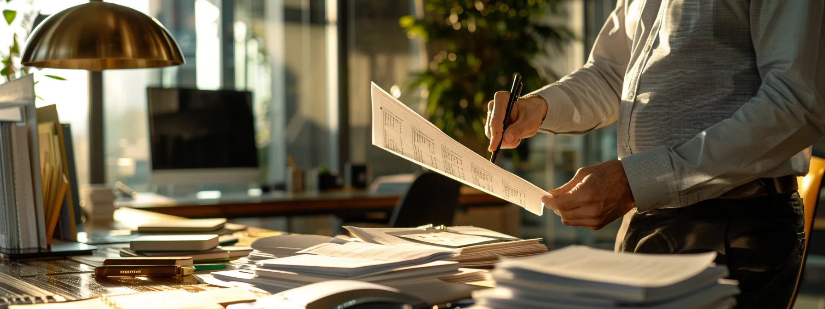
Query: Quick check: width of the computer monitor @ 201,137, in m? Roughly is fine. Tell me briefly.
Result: My estimate is 0.4 m.
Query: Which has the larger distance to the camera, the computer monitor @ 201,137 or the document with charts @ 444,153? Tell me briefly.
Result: Probably the computer monitor.
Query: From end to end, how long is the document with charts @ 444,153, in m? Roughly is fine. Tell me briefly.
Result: close to 0.3 m
